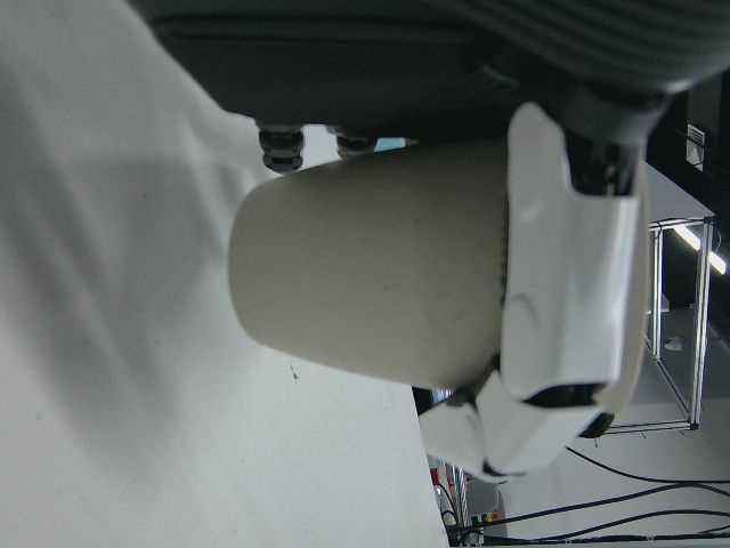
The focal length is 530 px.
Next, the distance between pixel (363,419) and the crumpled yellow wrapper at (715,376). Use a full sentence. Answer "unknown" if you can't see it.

unknown

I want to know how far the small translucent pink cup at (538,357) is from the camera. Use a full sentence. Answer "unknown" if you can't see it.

unknown

